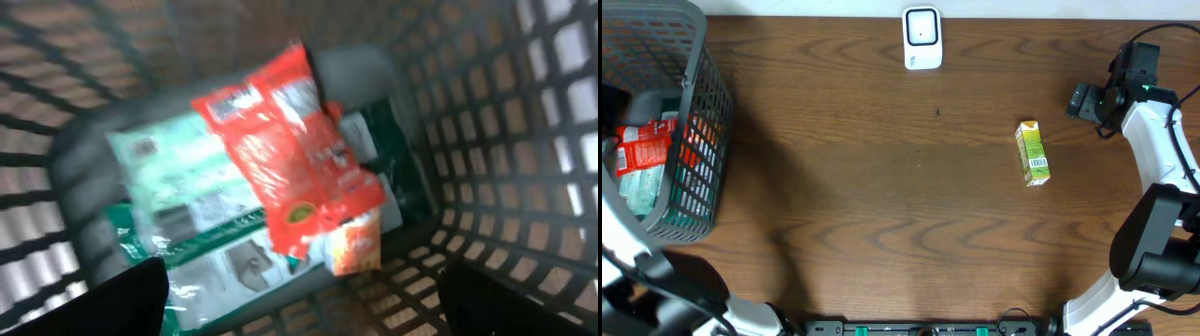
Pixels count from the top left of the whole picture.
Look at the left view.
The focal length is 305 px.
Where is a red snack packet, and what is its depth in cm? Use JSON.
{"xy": [281, 159], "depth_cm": 25.7}
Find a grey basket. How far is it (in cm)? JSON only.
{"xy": [523, 140], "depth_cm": 23.6}
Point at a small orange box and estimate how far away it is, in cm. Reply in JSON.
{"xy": [354, 245], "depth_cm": 28.8}
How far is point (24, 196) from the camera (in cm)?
22.4
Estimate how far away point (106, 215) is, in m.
0.271
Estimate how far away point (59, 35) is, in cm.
16.2
